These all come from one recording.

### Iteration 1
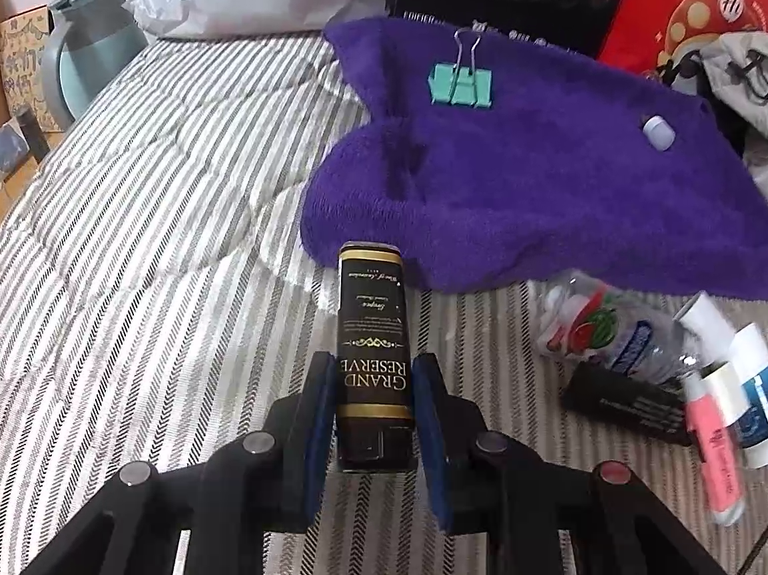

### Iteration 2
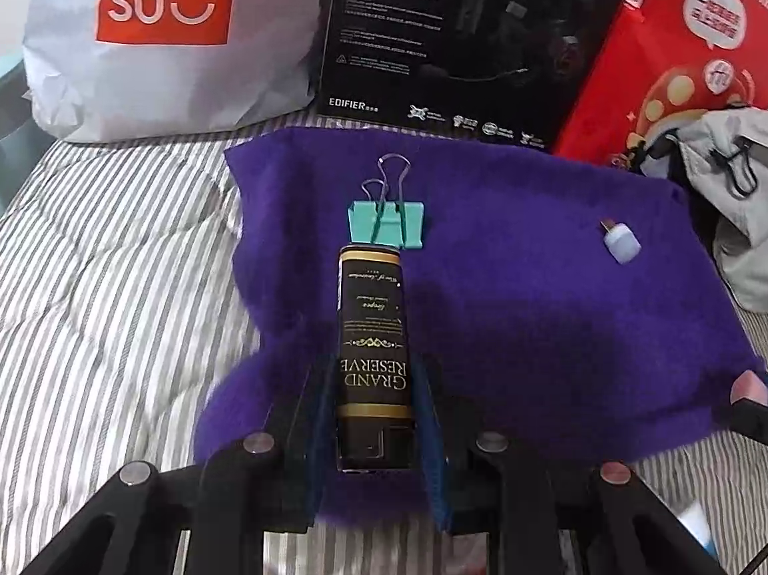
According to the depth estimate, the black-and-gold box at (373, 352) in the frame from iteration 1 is 4.7 inches from the camera.
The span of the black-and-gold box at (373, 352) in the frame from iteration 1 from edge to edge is 0.9 inches.
